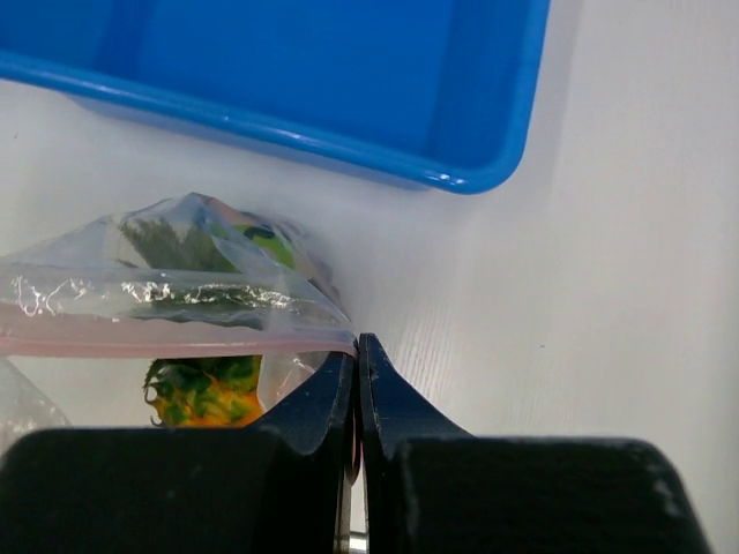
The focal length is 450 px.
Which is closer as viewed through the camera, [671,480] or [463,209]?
[671,480]

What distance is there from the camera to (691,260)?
1.522 feet

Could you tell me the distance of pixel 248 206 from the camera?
412 mm

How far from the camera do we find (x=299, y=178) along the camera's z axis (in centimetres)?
41.9

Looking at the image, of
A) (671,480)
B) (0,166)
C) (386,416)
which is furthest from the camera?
(0,166)

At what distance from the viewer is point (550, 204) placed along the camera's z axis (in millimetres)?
449

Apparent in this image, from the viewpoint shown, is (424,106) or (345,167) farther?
(424,106)

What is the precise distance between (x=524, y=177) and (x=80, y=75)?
1.235 ft

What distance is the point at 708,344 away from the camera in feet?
1.50

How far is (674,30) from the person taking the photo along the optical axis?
48.6 cm

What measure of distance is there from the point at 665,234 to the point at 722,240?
66mm

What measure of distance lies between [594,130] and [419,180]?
265 mm

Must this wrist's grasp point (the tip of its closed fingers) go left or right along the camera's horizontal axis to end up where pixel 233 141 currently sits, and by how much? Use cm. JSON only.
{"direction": "left", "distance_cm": 11.5}

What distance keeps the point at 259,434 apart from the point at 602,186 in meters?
0.50

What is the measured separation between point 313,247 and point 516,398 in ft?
0.78

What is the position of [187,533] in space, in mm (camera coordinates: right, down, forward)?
(-12, 17, 29)

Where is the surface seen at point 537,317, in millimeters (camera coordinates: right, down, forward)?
(163, 36, 437)

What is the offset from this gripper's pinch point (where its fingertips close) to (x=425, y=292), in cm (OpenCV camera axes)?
(5.6, -0.9, 27.6)

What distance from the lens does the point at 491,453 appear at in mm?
33

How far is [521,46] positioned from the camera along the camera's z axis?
325 mm

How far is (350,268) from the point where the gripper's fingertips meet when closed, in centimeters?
27.1

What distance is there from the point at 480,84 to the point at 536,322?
22.3cm

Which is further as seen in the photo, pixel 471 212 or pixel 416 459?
pixel 471 212

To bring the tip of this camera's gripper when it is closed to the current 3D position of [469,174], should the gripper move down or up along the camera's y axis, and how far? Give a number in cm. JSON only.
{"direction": "up", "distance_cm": 9.3}

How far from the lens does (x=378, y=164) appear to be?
0.994 ft

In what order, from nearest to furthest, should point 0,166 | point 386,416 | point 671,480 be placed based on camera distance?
point 671,480, point 386,416, point 0,166

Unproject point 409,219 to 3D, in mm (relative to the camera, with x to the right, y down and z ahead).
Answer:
(38, -58, 429)
